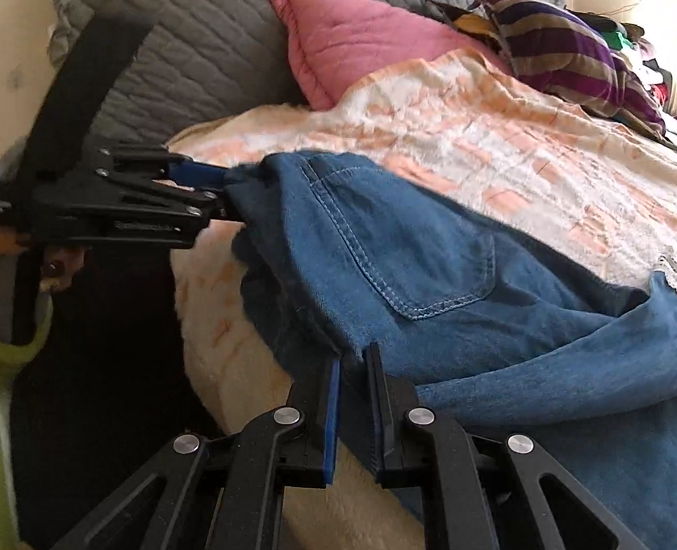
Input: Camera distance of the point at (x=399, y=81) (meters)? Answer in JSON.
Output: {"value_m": 0.427}
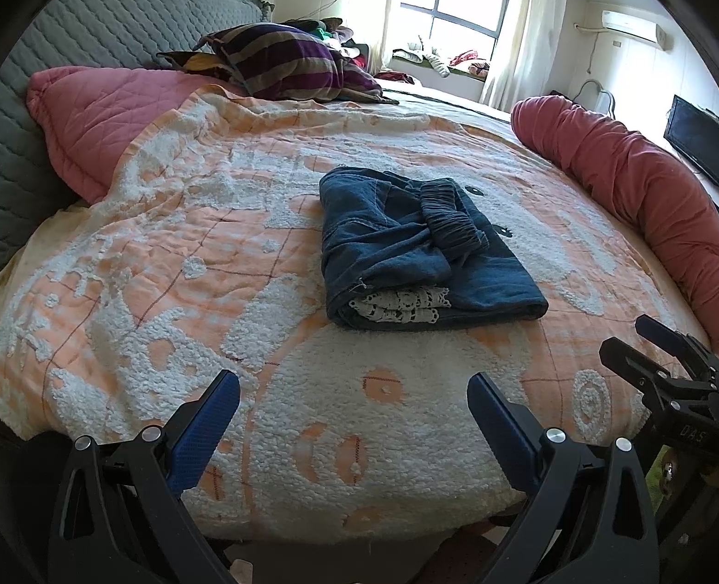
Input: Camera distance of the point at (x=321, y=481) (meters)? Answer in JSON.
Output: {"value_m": 0.130}
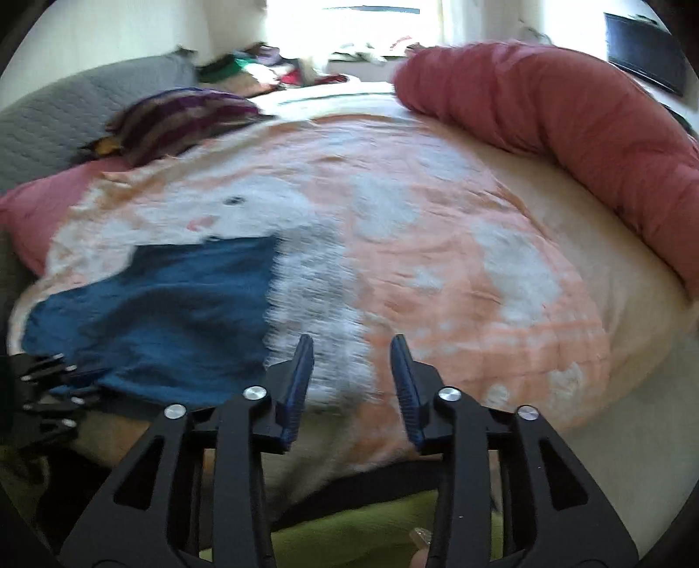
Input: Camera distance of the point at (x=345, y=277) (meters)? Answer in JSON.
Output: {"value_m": 0.238}
